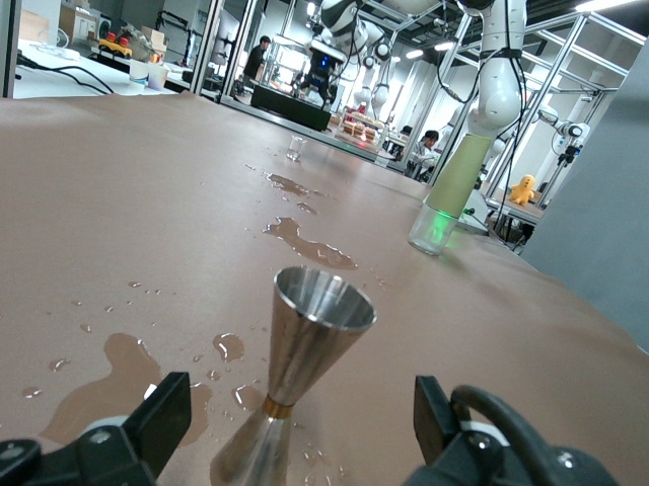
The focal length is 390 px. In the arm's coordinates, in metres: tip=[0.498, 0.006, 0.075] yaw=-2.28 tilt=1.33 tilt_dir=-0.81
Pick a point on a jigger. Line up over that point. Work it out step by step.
Jigger: at (326, 329)
Spot straight below the gripper: (302, 395)
Error right in the picture ≈ -0.001 m
Error up in the picture ≈ 0.000 m
Picture right, in the arm's axes = (cos(yaw), sin(yaw)) = (cos(-2.28), sin(-2.28)) = (-0.651, -0.759)
Picture up, in the arm's axes = (-sin(yaw), cos(yaw)) = (0.759, -0.651)
Move = error right × picture right + error up × picture up = -0.001 × (-0.651, -0.759) + 0.000 × (0.759, -0.651) = (0.001, 0.001) m
New position = tip + move = (0.498, 0.006) + (0.001, 0.001) = (0.499, 0.007) m
Distance to move = √(0.001² + 0.001²) = 0.001 m
Lined up already (within 0.02 m)? 0.001 < 0.02, so yes
